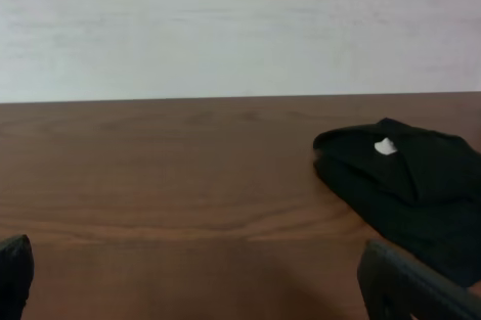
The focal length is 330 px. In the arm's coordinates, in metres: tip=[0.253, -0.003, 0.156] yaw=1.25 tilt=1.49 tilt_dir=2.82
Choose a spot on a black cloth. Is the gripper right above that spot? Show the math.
Black cloth: pixel (438, 196)
Where the gripper would land: below the picture
Offset right in the picture ≈ 0.204 m
Offset up in the picture ≈ 0.163 m
Picture right, in the arm's axes = (cos(yaw), sin(yaw)) = (cos(1.25), sin(1.25)) = (0.315, 0.949)
Picture up, in the arm's axes = (-sin(yaw), cos(yaw)) = (-0.949, 0.315)
Move = offset right · picture right + offset up · picture up = 0.204 · (0.315, 0.949) + 0.163 · (-0.949, 0.315) = (-0.090, 0.245) m
Target = tip + move = (0.253, -0.003) + (-0.090, 0.245) = (0.163, 0.242) m
Distance to move = √((-0.090)² + 0.245²) = 0.261 m
Lined up (within 0.02 m)? 0.261 ≥ 0.02, so no
